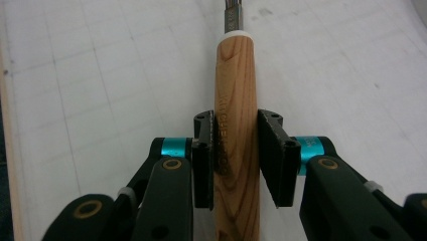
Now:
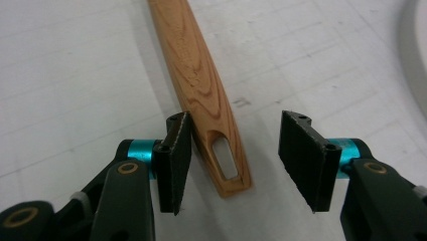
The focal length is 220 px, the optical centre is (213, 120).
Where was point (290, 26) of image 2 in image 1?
out of view
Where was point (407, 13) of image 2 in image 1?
out of view
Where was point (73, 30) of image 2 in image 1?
out of view
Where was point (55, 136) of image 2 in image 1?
[121, 28]
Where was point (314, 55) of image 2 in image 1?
out of view
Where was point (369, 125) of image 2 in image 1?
[374, 31]
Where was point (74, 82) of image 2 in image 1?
out of view
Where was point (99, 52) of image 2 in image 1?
out of view
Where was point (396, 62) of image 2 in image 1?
out of view
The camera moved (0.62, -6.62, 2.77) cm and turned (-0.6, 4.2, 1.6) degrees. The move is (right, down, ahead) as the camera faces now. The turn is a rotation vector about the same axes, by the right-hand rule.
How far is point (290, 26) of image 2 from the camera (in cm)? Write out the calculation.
Match in image 1: out of view, so can't triangulate
Estimated depth ≈ 14.3 cm
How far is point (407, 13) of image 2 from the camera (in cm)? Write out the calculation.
Match in image 1: out of view, so can't triangulate
Estimated depth ≈ 15.0 cm
